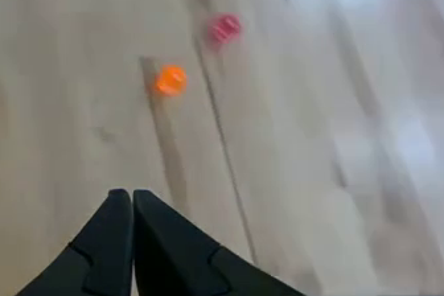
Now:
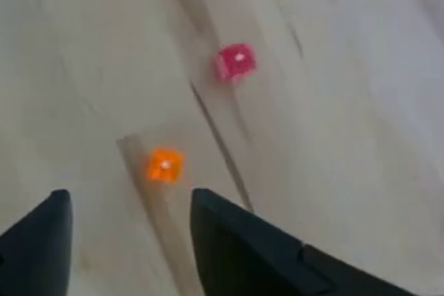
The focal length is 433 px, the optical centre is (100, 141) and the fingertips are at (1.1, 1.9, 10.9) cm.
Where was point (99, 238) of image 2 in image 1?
[117, 122]
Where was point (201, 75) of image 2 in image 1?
[200, 31]
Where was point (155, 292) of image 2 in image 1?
[150, 166]
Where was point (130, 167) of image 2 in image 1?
[145, 77]
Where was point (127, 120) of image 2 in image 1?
[147, 47]
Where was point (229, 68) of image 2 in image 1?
[220, 30]
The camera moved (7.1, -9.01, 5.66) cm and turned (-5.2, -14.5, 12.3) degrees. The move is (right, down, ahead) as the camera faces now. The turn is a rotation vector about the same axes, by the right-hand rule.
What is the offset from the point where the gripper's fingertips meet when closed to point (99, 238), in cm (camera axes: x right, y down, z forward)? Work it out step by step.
Match in image 1: (117, 122)
Lens distortion: small
Without the rotation = (117, 122) rotated by (5.2, 14.5, -12.3) degrees = (221, 65)
Parallax in y = 65 − 238 = -173 px
Pixels from centre = 65 − 141 = -76 px
Depth = (focal length × move down − pixels from centre × move ahead) ÷ parallax = (433 × (-9.01) − (-76) × 5.66) ÷ (-173) = (-3901.33 − (-430.16)) ÷ (-173) = -3471.17 ÷ (-173) = 20.1 cm
Right of the camera = (x − centre x) × depth ÷ focal length = (99 − 100) × 20.1 ÷ 433 = 0.0 cm
Down from the camera = (y − centre y) × depth ÷ focal length = (238 − 141) × 20.1 ÷ 433 = 4.5 cm
Offset = (right, down, depth) − fingertips = (0.0, 4.5, 20.1) − (1.1, 1.9, 10.9) = (-1.1, 2.6, 9.2) cm
Would the fingertips close on that exact spot? no
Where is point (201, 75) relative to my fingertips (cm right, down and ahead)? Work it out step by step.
Match in image 1: (200, 31)
Lens distortion: small
Without the rotation = (200, 31) rotated by (5.2, 14.5, -12.3) degrees = (295, -58)
Parallax in y = -58 − 75 = -133 px
Pixels from centre = -58 − 141 = -199 px
Depth = (focal length × move down − pixels from centre × move ahead) ÷ parallax = (433 × (-9.01) − (-199) × 5.66) ÷ (-133) = (-3901.33 − (-1126.34)) ÷ (-133) = -2774.99 ÷ (-133) = 20.9 cm
Right of the camera = (x − centre x) × depth ÷ focal length = (201 − 100) × 20.9 ÷ 433 = 4.9 cm
Down from the camera = (y − centre y) × depth ÷ focal length = (75 − 141) × 20.9 ÷ 433 = -3.2 cm
Offset = (right, down, depth) − fingertips = (4.9, -3.2, 20.9) − (1.1, 1.9, 10.9) = (3.8, -5.1, 10.0) cm
Would the fingertips close on that exact spot? no
